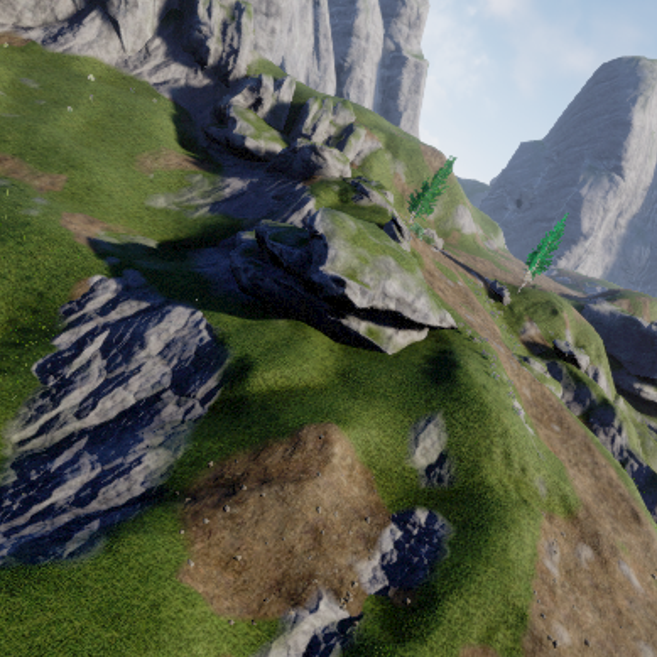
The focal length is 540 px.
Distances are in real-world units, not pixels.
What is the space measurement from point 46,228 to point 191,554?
27.7 meters

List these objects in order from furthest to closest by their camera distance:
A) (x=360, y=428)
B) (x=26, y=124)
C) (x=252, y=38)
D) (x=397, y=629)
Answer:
(x=252, y=38) > (x=26, y=124) > (x=360, y=428) > (x=397, y=629)

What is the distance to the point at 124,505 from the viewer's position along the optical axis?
23.5 meters

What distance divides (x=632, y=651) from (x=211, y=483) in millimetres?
19956

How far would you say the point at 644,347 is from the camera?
62.6 meters

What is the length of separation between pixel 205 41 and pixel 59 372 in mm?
53078

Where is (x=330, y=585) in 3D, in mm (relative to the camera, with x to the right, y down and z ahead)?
(186, 10159, 21755)

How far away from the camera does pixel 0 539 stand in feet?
68.9

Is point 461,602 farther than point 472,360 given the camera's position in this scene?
No

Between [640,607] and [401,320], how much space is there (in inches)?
839

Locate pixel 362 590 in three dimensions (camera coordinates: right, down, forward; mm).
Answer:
(1471, 10512, 21932)

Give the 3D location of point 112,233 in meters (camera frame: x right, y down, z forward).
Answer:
(-16.64, -7.46, 44.37)

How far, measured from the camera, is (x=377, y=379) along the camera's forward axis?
108ft

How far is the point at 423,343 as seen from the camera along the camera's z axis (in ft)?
125

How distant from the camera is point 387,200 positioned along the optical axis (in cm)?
5500

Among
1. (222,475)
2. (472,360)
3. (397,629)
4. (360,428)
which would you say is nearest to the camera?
(397,629)

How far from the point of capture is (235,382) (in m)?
30.8

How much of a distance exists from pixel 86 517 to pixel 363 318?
66.6 feet

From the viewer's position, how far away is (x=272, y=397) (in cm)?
3022

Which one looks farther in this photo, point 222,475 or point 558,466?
point 558,466

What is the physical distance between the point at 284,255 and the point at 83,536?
68.6 ft

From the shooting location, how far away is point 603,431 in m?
46.1

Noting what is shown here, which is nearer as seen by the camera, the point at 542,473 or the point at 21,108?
the point at 542,473
